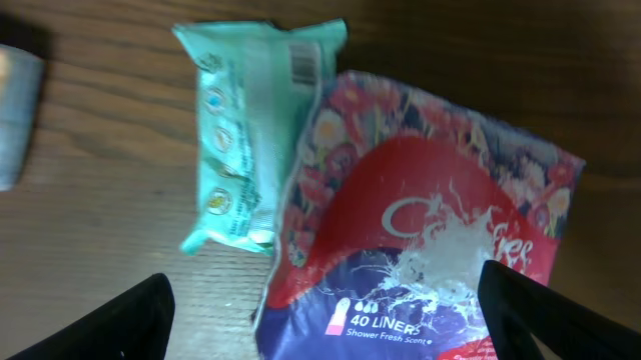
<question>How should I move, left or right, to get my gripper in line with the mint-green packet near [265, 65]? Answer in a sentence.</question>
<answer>Relative to the gripper, the mint-green packet near [265, 65] is on the left.</answer>
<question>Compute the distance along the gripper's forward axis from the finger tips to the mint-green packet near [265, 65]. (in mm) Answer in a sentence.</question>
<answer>Moving straight along its axis, the tool tip reaches the level of the mint-green packet near [265, 65] after 89 millimeters.</answer>
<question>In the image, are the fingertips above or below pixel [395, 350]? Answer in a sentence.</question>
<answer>In the image, the fingertips are above pixel [395, 350].</answer>
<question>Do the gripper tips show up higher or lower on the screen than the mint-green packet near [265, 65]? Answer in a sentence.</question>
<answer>The gripper tips are lower in the camera image.</answer>
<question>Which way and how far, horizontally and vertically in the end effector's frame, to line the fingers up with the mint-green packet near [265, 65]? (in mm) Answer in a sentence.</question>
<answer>To line the gripper up with the mint-green packet near [265, 65] in its own frame, it should move 25 millimeters left and 56 millimeters up.</answer>
